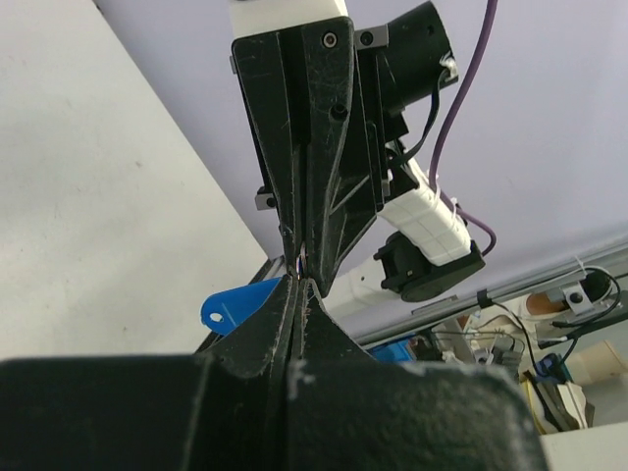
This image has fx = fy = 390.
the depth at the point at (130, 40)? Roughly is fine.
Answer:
Approximately 0.85 metres.
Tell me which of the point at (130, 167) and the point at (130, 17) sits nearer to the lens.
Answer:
Should be the point at (130, 167).
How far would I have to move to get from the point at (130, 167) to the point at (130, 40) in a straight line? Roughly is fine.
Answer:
That's roughly 0.36 metres.
